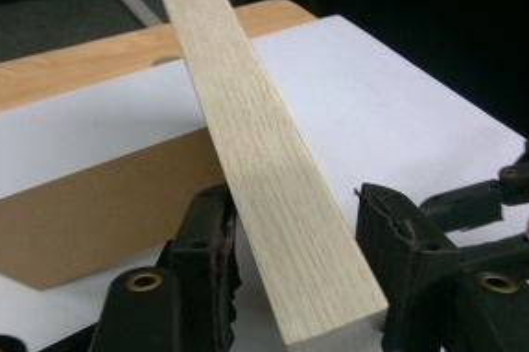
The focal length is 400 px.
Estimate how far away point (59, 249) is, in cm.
24.9
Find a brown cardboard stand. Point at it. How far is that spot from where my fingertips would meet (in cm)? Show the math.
Where the fingertips would meet: at (294, 231), depth: about 11.4 cm
Brown cardboard stand: at (58, 231), depth: about 25.0 cm
Ahead = object depth - fingertip depth = 25.0 - 11.4 = 13.6 cm
Right of the fingertips: about -13.6 cm
Down from the fingertips: about 0.9 cm
Distance = sqrt(ahead^2 + right^2 + down^2) = sqrt(13.6^2 + (-13.6)^2 + 0.9^2) = 19.3 cm
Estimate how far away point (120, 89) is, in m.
0.378
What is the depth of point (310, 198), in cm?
9.0
